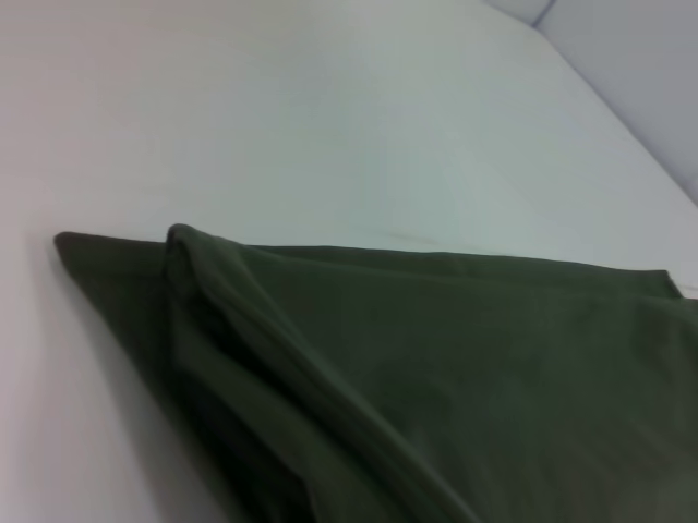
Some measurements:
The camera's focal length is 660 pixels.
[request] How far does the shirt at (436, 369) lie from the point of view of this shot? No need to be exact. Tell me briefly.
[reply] 325 millimetres or so.
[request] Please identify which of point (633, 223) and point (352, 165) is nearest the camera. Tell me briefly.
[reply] Going with point (352, 165).
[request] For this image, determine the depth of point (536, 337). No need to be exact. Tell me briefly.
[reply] The camera is 390 millimetres from point (536, 337).
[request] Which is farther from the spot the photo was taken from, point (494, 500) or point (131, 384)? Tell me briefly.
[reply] That's point (494, 500).
